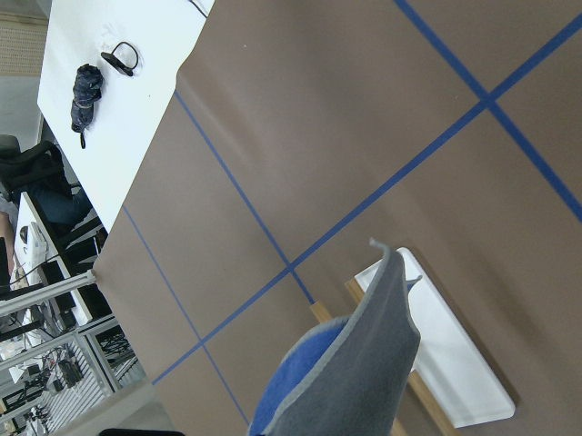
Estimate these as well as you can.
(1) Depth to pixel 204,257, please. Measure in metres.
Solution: approx. 0.888 m
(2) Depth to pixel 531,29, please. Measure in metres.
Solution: approx. 0.398 m
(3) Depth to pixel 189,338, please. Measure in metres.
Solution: approx. 1.032 m
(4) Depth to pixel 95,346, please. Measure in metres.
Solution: approx. 1.855 m
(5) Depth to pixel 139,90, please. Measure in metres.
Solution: approx. 1.064 m
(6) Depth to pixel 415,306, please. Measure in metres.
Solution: approx. 0.571 m
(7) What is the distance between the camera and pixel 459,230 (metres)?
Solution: approx. 0.499 m
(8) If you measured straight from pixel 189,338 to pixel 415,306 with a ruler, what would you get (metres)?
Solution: approx. 0.647 m
